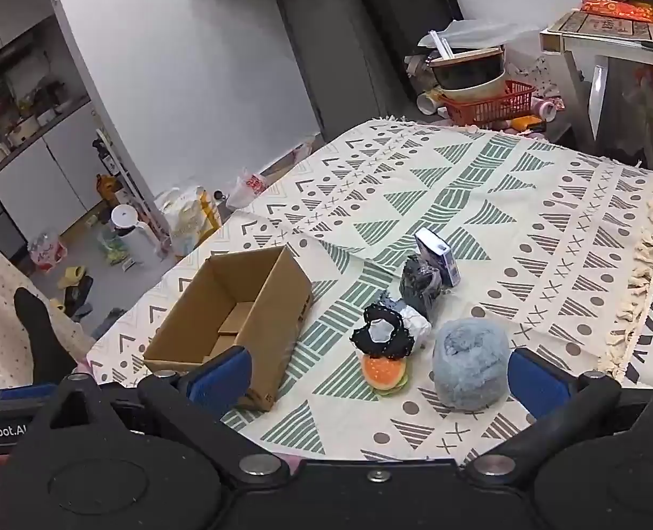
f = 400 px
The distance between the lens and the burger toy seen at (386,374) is 39.6 cm.
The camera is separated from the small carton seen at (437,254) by 43.7 cm.
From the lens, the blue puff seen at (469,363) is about 33.7 cm away.
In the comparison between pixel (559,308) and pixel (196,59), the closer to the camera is pixel (559,308).
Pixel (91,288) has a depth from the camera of 173.6 cm.
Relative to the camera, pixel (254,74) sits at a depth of 160.7 cm.
